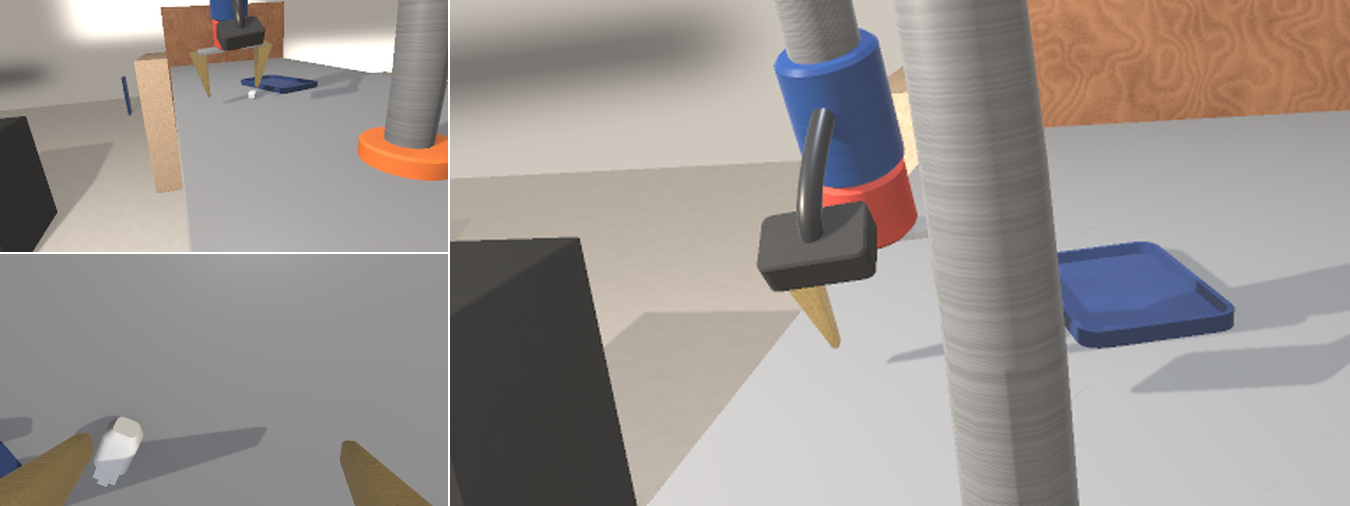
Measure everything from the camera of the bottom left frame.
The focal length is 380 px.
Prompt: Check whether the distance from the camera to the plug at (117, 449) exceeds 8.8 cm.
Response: yes

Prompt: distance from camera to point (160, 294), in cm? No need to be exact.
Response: 14 cm

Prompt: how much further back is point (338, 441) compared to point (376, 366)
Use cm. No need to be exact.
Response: 3 cm

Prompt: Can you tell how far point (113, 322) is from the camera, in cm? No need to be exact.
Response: 15 cm

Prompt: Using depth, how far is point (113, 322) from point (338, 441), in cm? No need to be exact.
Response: 11 cm

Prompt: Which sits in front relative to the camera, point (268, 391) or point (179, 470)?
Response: point (268, 391)

